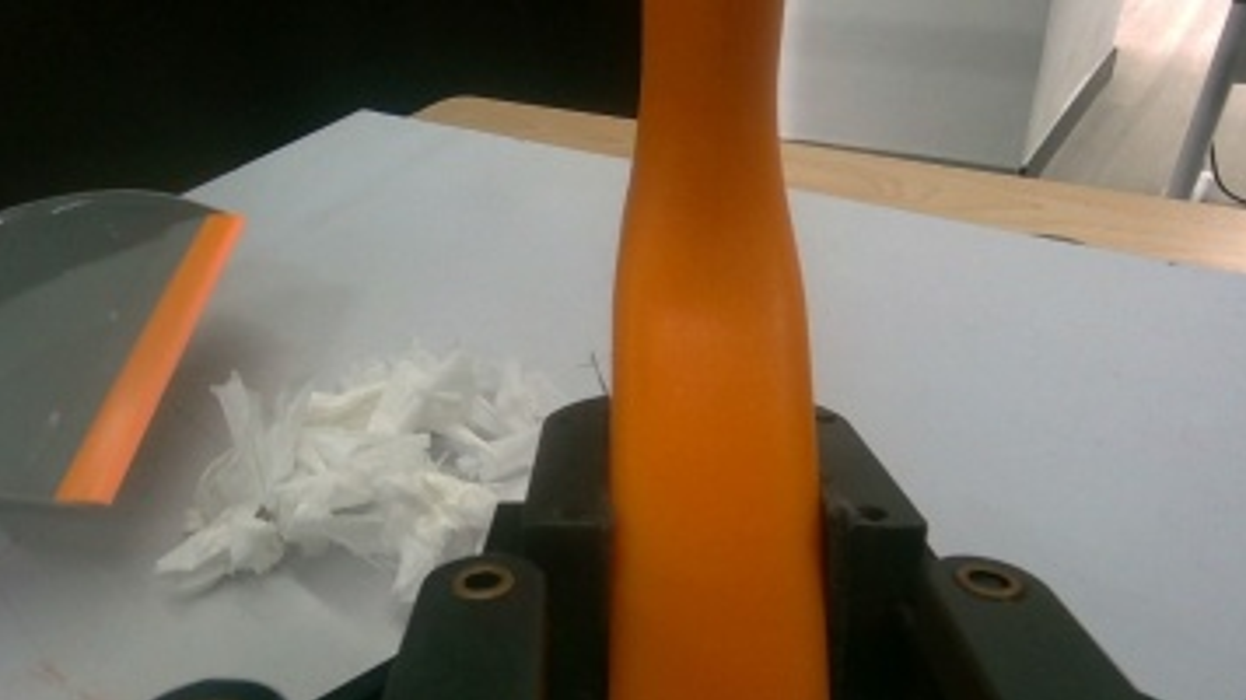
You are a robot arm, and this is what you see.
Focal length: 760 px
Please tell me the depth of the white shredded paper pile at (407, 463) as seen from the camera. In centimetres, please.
25.7 centimetres
